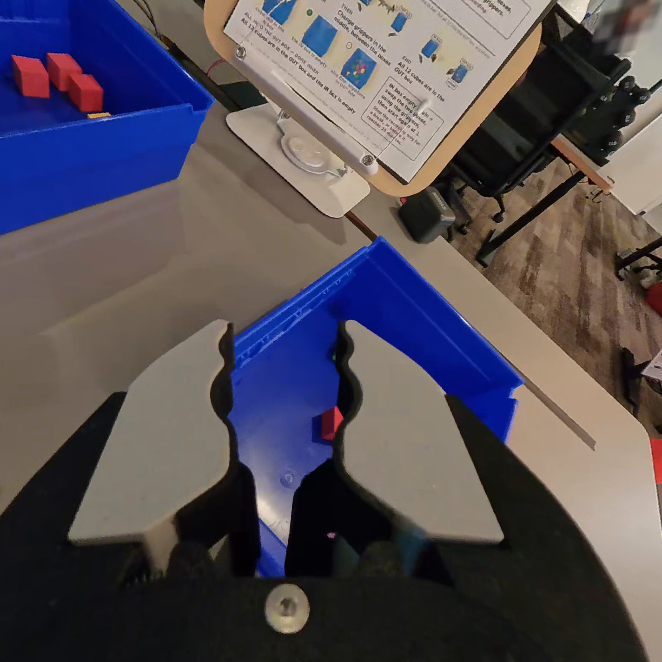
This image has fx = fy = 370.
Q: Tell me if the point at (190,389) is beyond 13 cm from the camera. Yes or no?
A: No
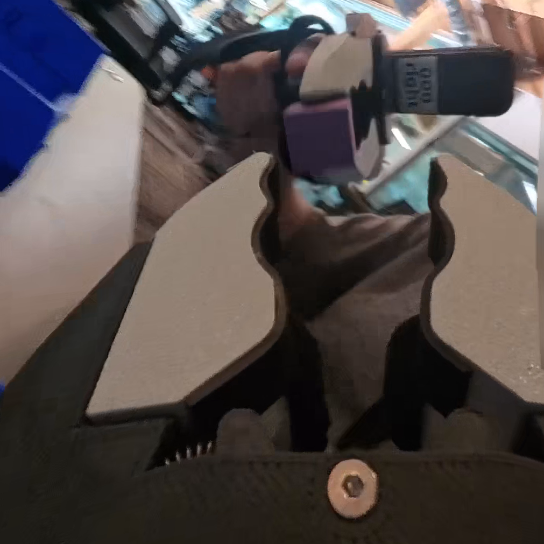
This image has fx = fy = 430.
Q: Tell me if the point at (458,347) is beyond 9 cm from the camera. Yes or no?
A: No
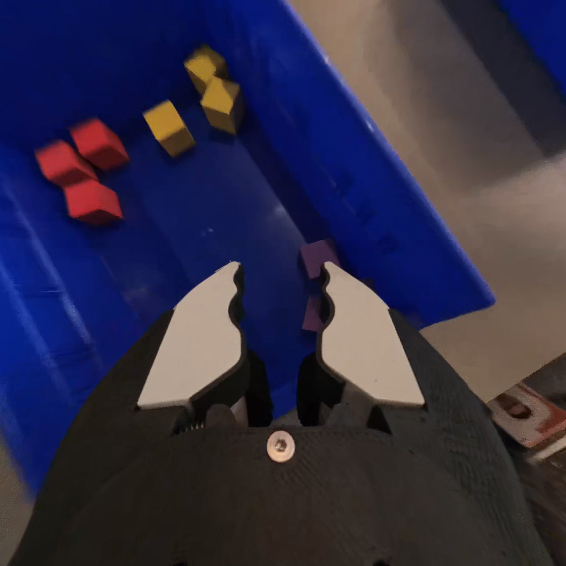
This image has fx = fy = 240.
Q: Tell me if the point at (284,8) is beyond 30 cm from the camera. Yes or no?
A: No
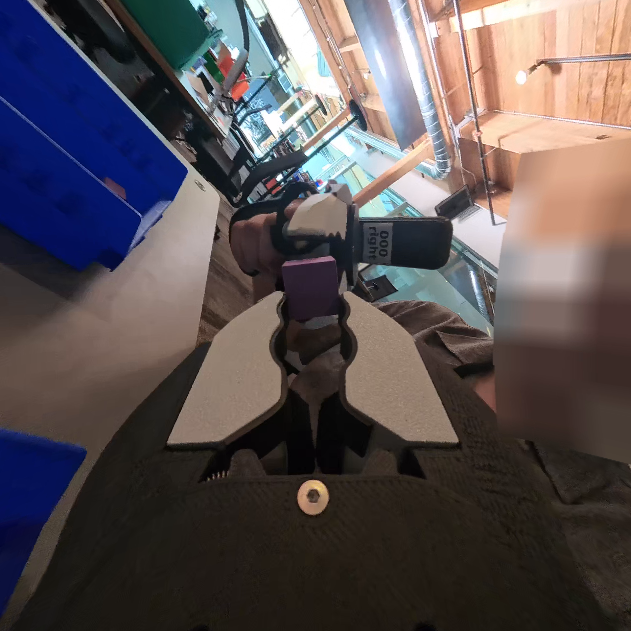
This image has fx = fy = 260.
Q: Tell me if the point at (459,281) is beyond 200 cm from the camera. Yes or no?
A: Yes
